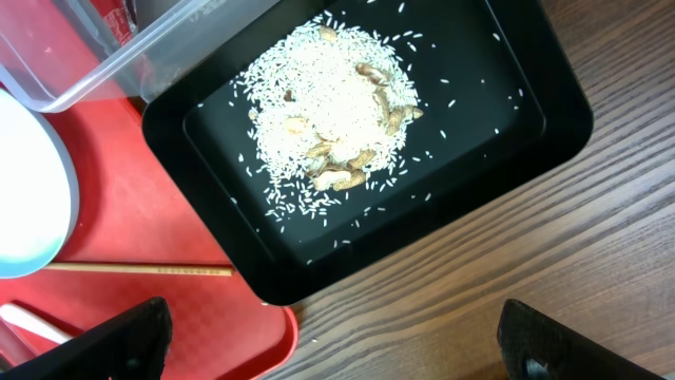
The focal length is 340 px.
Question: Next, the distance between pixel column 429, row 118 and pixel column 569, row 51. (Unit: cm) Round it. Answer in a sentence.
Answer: Going straight from pixel column 429, row 118 to pixel column 569, row 51 covers 11 cm.

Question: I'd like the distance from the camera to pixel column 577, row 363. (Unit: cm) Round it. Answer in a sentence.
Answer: Along the camera's viewing axis, pixel column 577, row 363 is 7 cm out.

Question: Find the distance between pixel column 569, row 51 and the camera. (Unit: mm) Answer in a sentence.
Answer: From the lens, pixel column 569, row 51 is about 242 mm away.

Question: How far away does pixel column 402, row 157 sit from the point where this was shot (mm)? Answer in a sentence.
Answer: Measured from the camera, pixel column 402, row 157 is 271 mm away.

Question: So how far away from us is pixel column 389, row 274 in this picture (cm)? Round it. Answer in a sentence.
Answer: Pixel column 389, row 274 sits 30 cm from the camera.

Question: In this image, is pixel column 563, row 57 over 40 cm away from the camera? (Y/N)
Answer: N.

